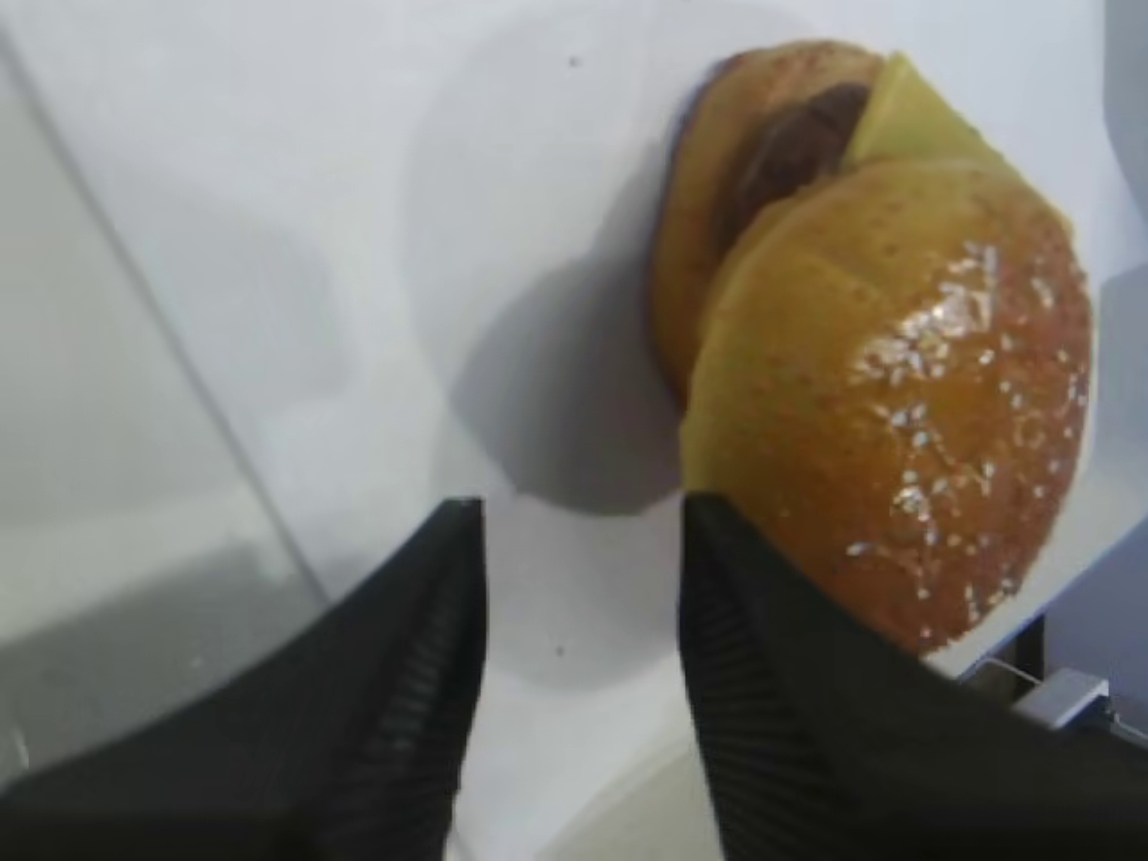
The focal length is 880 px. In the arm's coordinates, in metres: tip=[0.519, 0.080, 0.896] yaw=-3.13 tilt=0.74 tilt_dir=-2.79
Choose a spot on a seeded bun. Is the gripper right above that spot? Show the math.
Seeded bun: pixel (917, 377)
Where the gripper would land: (420, 524)
Offset right in the picture: about 0.042 m
Offset up in the picture: about 0.029 m
Picture right, in the arm's axes = (cos(yaw), sin(yaw)) = (cos(-3.13), sin(-3.13)) = (-1.000, -0.012)
Picture up, in the arm's axes = (-sin(yaw), cos(yaw)) = (0.012, -1.000)
Move = offset right * picture right + offset up * picture up = 0.042 * (-1.000, -0.012) + 0.029 * (0.012, -1.000) = (-0.042, -0.030) m
Target = tip + move = (0.519, 0.080) + (-0.042, -0.030) = (0.477, 0.050) m
Length of the move = sqrt((-0.042)^2 + (-0.030)^2) = 0.052 m
Lined up (within 0.02 m)? 0.052 >= 0.02, so no
